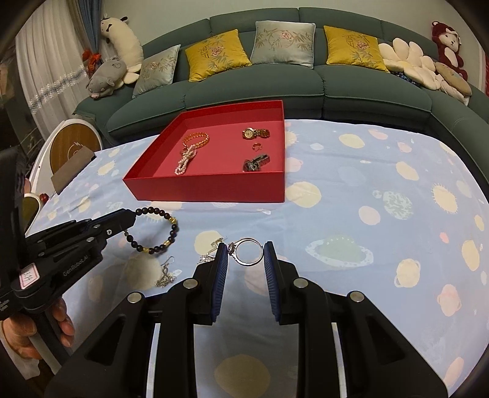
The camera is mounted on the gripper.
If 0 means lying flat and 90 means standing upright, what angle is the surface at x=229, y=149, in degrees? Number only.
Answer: 1
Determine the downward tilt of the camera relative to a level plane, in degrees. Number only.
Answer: 47
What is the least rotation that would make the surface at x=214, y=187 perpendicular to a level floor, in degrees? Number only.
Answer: 2
